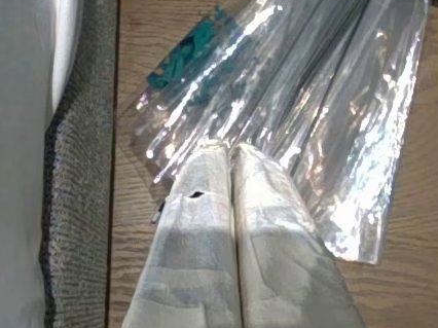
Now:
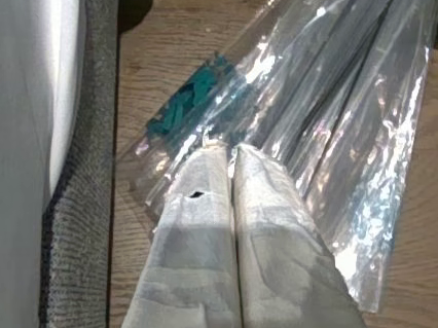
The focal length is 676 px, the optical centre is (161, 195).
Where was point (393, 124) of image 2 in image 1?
[392, 78]
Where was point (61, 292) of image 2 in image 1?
[63, 212]
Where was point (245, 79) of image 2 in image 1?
[244, 31]
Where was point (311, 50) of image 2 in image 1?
[310, 3]
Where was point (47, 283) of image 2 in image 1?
[51, 198]
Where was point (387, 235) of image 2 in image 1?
[386, 189]
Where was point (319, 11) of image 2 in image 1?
out of view
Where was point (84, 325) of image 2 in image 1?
[86, 254]
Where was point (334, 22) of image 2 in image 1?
out of view
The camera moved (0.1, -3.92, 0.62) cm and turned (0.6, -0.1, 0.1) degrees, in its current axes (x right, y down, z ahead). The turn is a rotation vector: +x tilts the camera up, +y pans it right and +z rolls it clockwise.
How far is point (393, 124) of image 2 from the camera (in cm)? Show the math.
Match in image 1: (392, 78)
Lens distortion: small
Corrected for the turn = (392, 78) rotated by (-0.6, 0.1, -0.1) degrees = (393, 85)
Shift in y = 85 − 124 = -39 px
Pixels from centre = 85 − 195 = -110 px
Depth = (focal length × move down − pixels from centre × move ahead) / shift = (676 × (-3.92) − (-110) × 0.62) / (-39) = (-2649.92 − (-68.2)) / (-39) = -2581.72 / (-39) = 66.2 cm
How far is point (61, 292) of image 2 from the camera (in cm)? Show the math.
Match in image 1: (63, 212)
Lens distortion: small
Corrected for the turn = (63, 212) rotated by (-0.6, 0.1, -0.1) degrees = (64, 219)
Shift in y = 219 − 292 = -73 px
Pixels from centre = 219 − 195 = 24 px
Depth = (focal length × move down − pixels from centre × move ahead) / shift = (676 × (-3.92) − 24 × 0.62) / (-73) = (-2649.92 − 14.88) / (-73) = -2664.8 / (-73) = 36.5 cm
